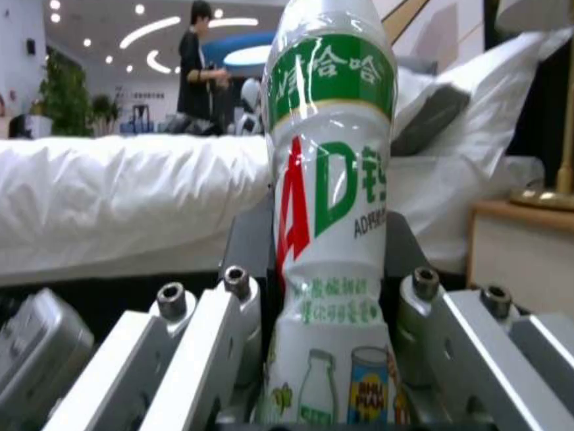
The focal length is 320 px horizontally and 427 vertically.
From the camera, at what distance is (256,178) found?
2.367 ft

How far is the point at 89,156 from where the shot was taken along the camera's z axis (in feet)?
2.37

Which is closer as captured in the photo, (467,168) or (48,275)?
(48,275)

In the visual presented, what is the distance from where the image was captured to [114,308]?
0.76m

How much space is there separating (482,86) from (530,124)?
177 mm

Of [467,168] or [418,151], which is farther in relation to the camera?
[418,151]

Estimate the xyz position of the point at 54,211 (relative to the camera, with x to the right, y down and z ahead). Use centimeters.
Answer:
(-50.1, -0.7, 68.9)

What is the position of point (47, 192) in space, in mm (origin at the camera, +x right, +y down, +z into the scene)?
(-516, -37, 689)

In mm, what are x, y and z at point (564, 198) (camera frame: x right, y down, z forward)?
(584, -27, 662)

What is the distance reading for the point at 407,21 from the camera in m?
1.61

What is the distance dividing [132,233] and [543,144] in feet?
3.74

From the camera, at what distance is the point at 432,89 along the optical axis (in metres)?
0.88

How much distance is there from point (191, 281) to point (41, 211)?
333 mm

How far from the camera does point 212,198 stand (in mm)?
719

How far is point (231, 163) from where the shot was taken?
744 mm

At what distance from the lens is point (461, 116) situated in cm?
93.9

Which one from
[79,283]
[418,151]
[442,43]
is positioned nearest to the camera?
[79,283]

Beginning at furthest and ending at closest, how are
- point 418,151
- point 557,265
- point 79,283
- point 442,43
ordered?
point 442,43
point 418,151
point 79,283
point 557,265

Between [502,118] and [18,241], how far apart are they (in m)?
1.24

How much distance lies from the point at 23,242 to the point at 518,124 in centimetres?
132.5

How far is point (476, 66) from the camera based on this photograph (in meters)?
0.98

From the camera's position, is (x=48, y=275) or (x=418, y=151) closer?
(x=48, y=275)

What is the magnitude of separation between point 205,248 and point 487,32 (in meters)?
1.04
